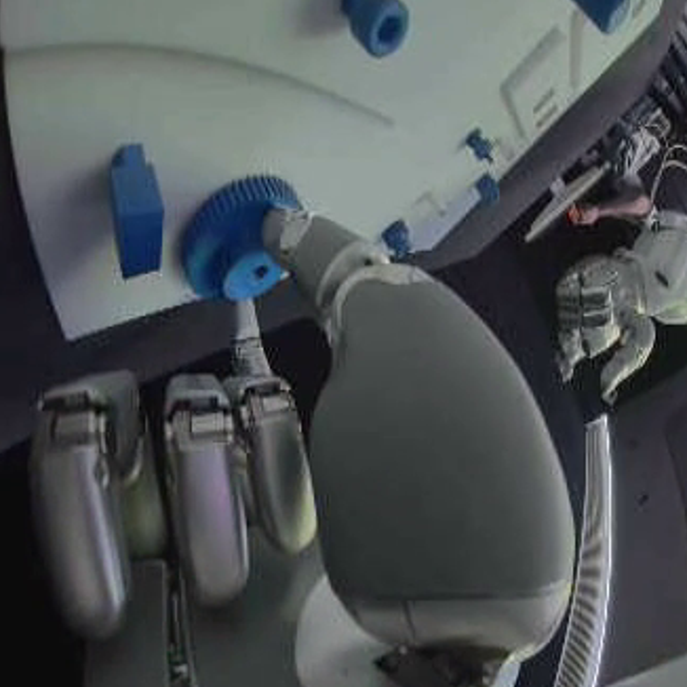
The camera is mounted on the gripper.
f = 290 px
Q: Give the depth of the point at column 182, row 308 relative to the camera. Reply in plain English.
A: Approximately 153 mm.
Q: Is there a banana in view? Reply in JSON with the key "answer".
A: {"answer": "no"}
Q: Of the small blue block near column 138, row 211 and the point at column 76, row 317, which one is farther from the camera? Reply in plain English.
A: The point at column 76, row 317 is the farther one.
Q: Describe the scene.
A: A grey and metallic robot hand reaches toward a pale board or tray that holds several blue parts. A second robot hand is visible off to the right, over a dark surface. Cables and other clutter fill the background at the upper right.
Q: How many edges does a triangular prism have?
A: A triangular prism has nine edges.
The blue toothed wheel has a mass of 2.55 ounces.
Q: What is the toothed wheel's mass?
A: The toothed wheel's mass is 2.55 ounces.
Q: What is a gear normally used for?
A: Transmitting rotation between machine parts
